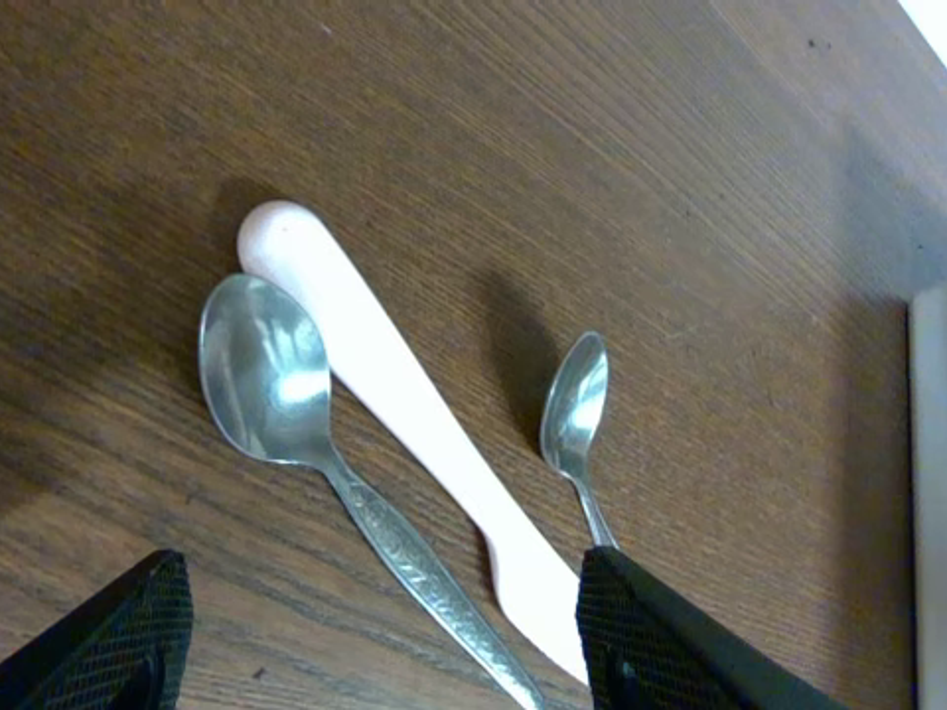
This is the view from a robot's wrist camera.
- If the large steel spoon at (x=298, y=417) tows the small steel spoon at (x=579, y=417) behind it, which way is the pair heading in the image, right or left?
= left
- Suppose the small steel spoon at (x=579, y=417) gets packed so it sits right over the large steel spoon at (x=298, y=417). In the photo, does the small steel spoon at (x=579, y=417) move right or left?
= left
